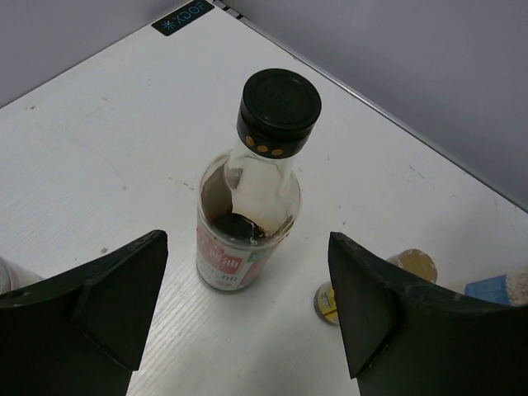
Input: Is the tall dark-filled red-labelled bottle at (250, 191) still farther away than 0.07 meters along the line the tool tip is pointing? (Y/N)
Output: N
